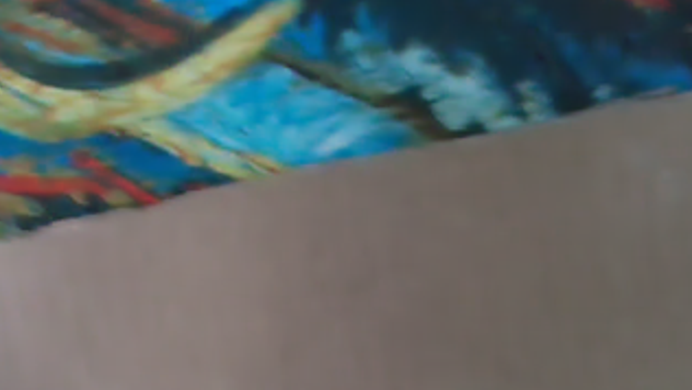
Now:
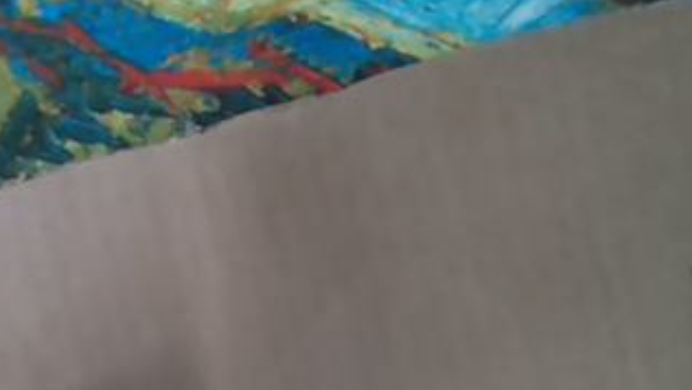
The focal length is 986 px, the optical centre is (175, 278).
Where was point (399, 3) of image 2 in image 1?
[216, 125]
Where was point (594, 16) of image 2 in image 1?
[404, 147]
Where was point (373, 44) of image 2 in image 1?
[190, 162]
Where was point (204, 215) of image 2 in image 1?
[20, 316]
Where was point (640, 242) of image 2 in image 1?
[437, 368]
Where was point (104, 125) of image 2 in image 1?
out of view
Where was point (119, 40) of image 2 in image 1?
out of view
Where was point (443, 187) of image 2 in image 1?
[250, 303]
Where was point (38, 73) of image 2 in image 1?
out of view
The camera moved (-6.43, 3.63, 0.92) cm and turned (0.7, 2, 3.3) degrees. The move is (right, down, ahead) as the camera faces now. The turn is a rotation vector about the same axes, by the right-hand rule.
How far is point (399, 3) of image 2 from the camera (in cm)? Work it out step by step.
Same point in image 1: (216, 125)
Lens distortion: small
Without the rotation = (216, 125) rotated by (-0.7, -2, -3.3) degrees = (173, 136)
Disparity in x = 173 - 399 = -226 px
Pixels from centre = 173 - 175 = -2 px
Depth = (focal length · move right - pixels from centre · move ahead) / disparity = (986 · (-6.43) - (-2) · 0.92) / (-226) = (-6339.98 - (-1.84)) / (-226) = -6338.14 / (-226) = 28.0 cm
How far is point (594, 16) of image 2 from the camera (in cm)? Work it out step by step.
Same point in image 1: (404, 147)
Lens distortion: small
Without the rotation = (404, 147) rotated by (-0.7, -2, -3.3) degrees = (360, 148)
Disparity in x = 360 - 594 = -234 px
Pixels from centre = 360 - 175 = 185 px
Depth = (focal length · move right - pixels from centre · move ahead) / disparity = (986 · (-6.43) - 185 · 0.92) / (-234) = (-6339.98 - 170.2) / (-234) = -6510.18 / (-234) = 27.8 cm
